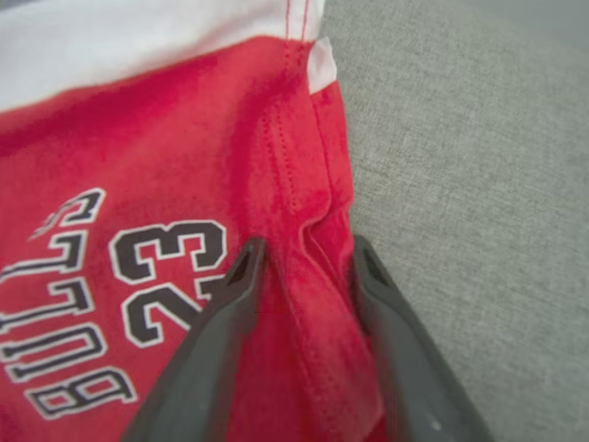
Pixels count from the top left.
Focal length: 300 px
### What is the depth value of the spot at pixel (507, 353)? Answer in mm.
It's roughly 100 mm from the lens.

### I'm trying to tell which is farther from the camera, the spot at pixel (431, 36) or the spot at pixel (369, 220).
The spot at pixel (431, 36) lies farther out.

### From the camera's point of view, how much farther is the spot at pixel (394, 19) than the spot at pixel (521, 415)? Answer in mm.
Something like 40 mm.

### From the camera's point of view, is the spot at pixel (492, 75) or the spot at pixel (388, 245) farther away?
the spot at pixel (492, 75)

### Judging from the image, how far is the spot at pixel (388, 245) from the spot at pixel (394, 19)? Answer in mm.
107 mm

